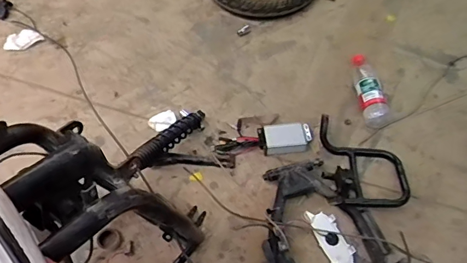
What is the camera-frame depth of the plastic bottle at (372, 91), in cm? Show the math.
Opposite edges: (358, 54), (380, 127)
True size across the view ~ 20.3 cm
Size in the image = sqrt((380 - 358)**2 + (127 - 54)**2) = 76 px
Focal length ~ 430 px
Depth = focal length * true size / size in the image = 430 * 20.3 / 76 = 114.9 cm
